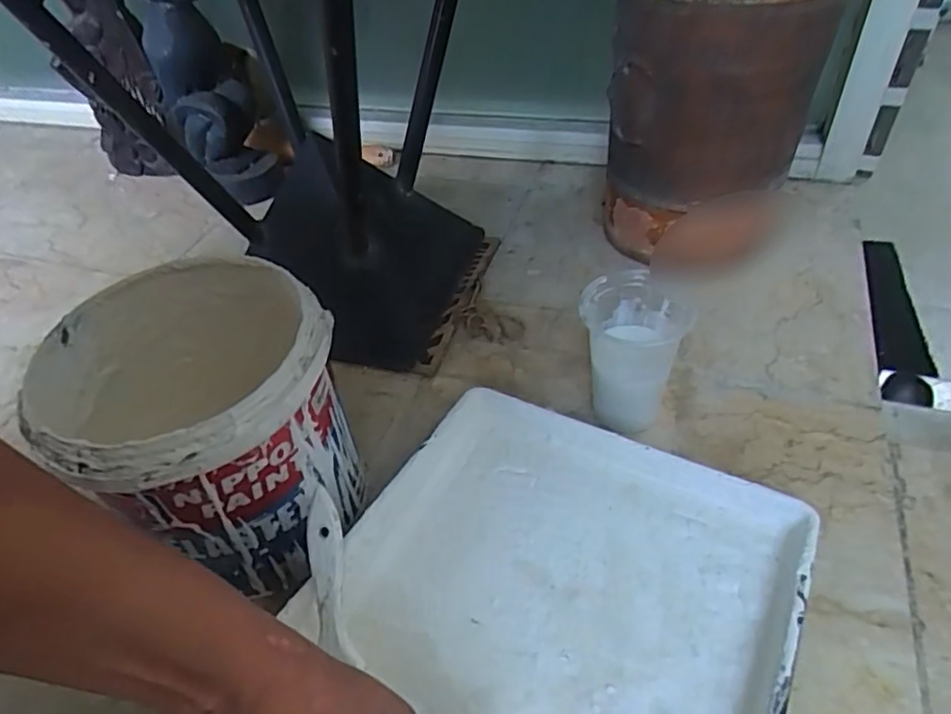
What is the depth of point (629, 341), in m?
0.487
